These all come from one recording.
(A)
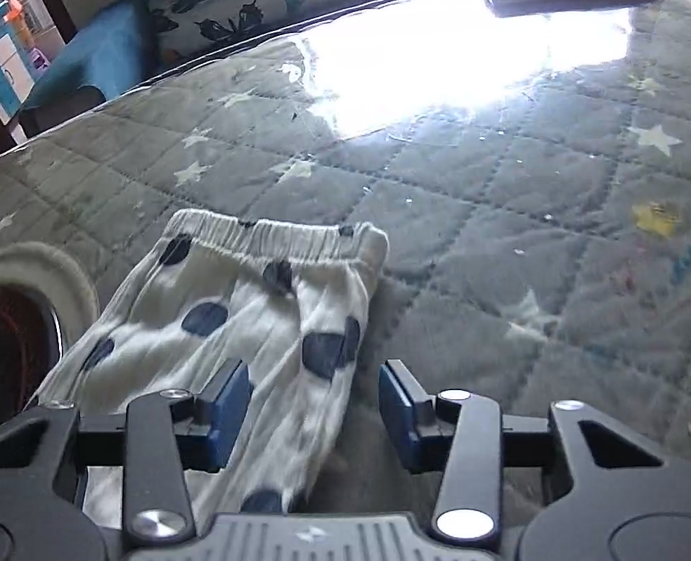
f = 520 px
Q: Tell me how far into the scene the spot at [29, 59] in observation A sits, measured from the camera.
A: In camera coordinates, the spot at [29, 59] in observation A has a depth of 291.2 centimeters.
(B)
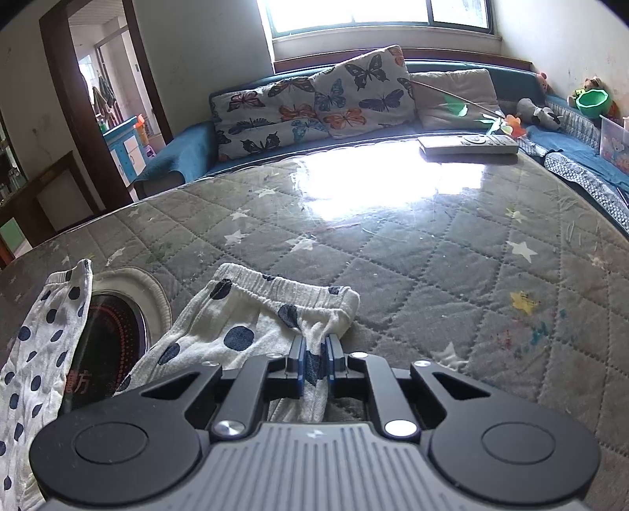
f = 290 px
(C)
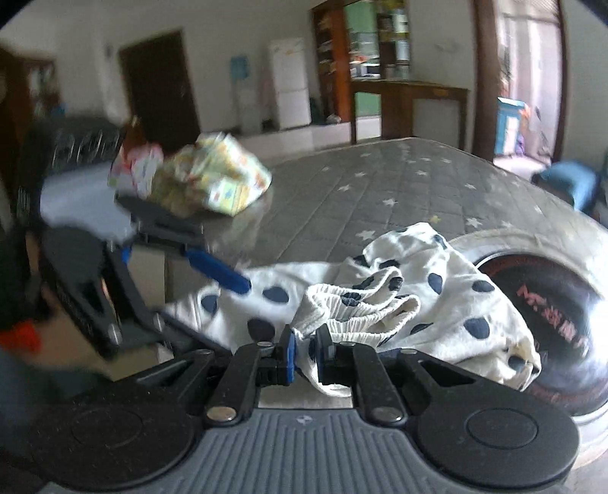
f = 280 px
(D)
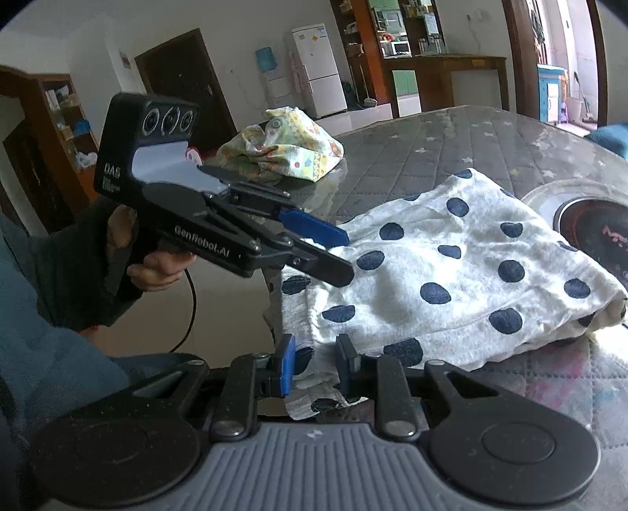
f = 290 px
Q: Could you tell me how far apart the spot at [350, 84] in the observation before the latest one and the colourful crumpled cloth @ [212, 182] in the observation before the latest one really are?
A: The spot at [350, 84] in the observation before the latest one and the colourful crumpled cloth @ [212, 182] in the observation before the latest one sit about 239.3 centimeters from each other.
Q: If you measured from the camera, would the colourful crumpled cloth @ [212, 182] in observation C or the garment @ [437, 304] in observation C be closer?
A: In the comparison between the colourful crumpled cloth @ [212, 182] in observation C and the garment @ [437, 304] in observation C, the closer to the camera is the garment.
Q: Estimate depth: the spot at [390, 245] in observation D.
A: Along the camera's viewing axis, the spot at [390, 245] in observation D is 21.1 centimeters out.
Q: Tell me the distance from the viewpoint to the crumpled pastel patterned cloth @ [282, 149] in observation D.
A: The range from the camera to the crumpled pastel patterned cloth @ [282, 149] in observation D is 41.3 centimeters.
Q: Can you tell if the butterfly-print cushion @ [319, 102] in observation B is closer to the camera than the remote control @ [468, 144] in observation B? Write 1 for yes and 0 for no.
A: 0
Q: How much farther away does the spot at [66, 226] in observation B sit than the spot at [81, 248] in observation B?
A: With the spot at [81, 248] in observation B set to zero depth, the spot at [66, 226] in observation B sits at 166.3 centimeters.
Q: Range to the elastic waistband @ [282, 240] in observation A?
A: The elastic waistband @ [282, 240] in observation A has a depth from the camera of 20.2 centimeters.
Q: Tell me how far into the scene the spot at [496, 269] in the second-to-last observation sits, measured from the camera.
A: The spot at [496, 269] in the second-to-last observation has a depth from the camera of 27.4 centimeters.
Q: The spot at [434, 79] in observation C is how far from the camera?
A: The spot at [434, 79] in observation C lies at roughly 205.3 centimeters from the camera.
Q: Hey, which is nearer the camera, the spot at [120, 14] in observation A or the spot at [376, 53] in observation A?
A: The nearer to the camera, of the spot at [120, 14] in observation A and the spot at [376, 53] in observation A, is the spot at [376, 53] in observation A.
